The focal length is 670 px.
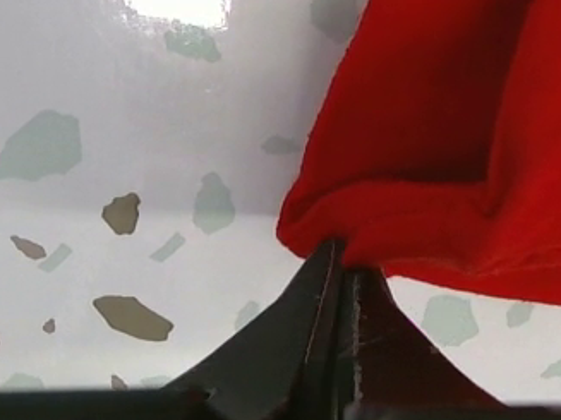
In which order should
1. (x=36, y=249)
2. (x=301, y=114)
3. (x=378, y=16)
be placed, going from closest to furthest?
(x=378, y=16) < (x=301, y=114) < (x=36, y=249)

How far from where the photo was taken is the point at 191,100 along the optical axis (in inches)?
5.83

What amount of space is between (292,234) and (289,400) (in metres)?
0.087

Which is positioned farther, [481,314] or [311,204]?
[481,314]

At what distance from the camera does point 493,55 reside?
0.132 meters

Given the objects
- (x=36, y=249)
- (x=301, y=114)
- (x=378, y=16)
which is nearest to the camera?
(x=378, y=16)

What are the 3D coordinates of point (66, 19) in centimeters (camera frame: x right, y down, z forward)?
(-4.3, -3.9, 14.0)

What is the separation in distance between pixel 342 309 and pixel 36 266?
0.328 feet

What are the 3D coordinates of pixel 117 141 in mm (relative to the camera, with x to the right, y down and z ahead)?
(-36, -16, 155)

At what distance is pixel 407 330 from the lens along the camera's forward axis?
9.6 centimetres

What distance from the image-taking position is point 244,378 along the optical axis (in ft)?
0.264

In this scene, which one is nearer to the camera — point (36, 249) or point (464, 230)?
point (464, 230)

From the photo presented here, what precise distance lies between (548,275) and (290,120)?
75mm

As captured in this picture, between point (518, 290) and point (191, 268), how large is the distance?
8.3cm

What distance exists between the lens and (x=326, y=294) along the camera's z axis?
0.111m

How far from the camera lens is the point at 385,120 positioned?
141 mm

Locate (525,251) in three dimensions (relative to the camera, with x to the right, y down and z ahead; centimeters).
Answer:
(5.6, 1.0, 14.8)

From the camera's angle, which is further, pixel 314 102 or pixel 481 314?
pixel 481 314

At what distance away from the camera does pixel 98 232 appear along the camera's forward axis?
0.557 feet

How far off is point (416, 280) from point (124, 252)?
0.073 m

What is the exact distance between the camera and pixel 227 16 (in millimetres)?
137

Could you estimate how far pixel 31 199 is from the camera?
0.543 feet

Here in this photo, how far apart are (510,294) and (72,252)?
0.359 ft
